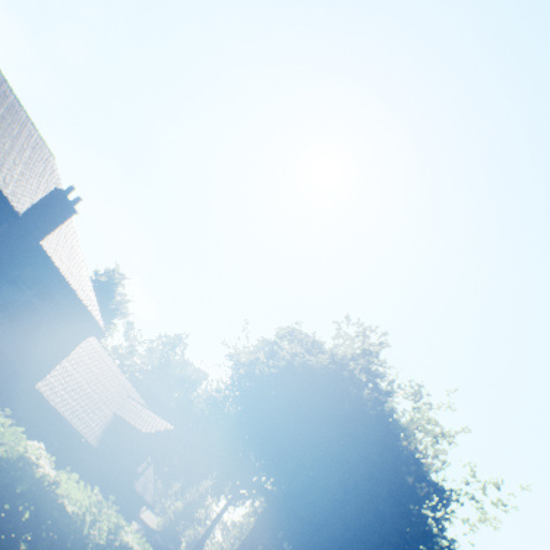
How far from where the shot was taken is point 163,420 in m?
23.4

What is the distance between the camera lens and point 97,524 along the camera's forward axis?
330 inches

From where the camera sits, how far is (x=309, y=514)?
167 feet

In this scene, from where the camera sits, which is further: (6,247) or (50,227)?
(50,227)

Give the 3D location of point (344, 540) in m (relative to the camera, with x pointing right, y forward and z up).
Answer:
(7.24, 49.11, -28.58)

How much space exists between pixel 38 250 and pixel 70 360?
6.67 m

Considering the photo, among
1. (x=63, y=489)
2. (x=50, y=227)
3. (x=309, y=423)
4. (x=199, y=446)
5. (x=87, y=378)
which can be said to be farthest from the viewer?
(x=199, y=446)

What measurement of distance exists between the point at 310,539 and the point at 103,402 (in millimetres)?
22873

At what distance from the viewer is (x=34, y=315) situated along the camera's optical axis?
23.2 metres

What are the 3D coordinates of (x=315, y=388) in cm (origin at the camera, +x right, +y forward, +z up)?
(346, 4302, -1059)

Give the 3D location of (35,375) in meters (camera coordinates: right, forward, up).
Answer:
(-9.35, 16.86, -3.93)

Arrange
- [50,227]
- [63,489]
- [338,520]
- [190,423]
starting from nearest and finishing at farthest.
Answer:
[63,489], [50,227], [338,520], [190,423]

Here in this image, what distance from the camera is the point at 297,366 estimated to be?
42798mm

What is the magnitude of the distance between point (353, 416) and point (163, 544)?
19924 mm

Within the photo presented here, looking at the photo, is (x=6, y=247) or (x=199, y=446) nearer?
(x=6, y=247)

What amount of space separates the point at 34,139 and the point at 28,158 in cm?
197

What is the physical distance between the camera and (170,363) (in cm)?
6790

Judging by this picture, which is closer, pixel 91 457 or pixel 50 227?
pixel 50 227

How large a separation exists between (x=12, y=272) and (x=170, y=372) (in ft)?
182

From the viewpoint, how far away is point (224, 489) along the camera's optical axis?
161 feet

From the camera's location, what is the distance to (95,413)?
20.8 meters

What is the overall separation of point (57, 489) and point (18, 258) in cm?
990

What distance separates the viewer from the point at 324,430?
40.6m
